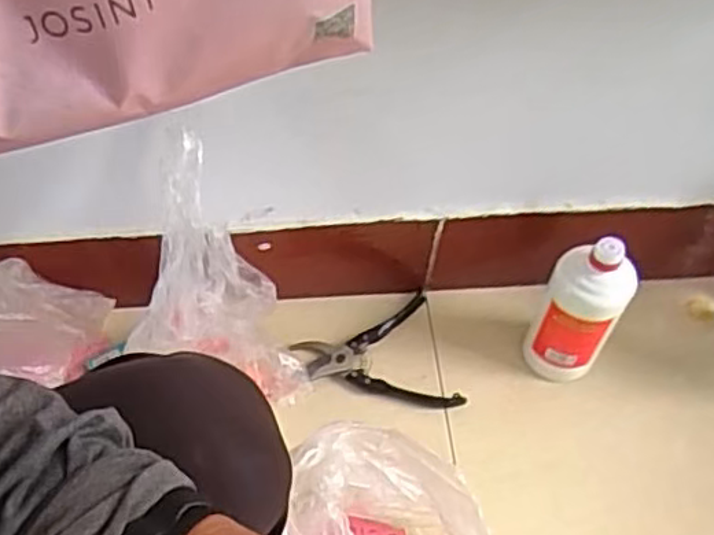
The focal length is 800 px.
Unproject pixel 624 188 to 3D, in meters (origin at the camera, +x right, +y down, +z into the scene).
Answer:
(0.269, -0.072, 0.908)

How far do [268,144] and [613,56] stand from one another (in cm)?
31.9

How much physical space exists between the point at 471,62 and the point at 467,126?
8.3 centimetres

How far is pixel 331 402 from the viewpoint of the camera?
0.897m

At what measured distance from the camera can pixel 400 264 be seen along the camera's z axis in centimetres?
99.1

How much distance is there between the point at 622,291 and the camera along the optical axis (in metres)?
0.832

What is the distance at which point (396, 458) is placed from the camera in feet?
2.353

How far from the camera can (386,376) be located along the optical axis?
3.027 feet

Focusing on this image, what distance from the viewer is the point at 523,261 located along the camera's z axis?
1.023 meters

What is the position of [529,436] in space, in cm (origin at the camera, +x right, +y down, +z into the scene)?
(18.3, 18.9, 88.8)

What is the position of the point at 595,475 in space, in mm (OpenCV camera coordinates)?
(248, 225, 869)

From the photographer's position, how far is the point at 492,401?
0.917 m

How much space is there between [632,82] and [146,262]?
0.511 meters

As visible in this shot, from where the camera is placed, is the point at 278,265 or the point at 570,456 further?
the point at 278,265

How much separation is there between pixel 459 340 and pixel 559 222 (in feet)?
0.603

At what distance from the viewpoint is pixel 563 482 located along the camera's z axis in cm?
85.9

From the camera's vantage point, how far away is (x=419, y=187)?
903mm

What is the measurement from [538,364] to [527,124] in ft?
0.870

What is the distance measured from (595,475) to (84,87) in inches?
26.25
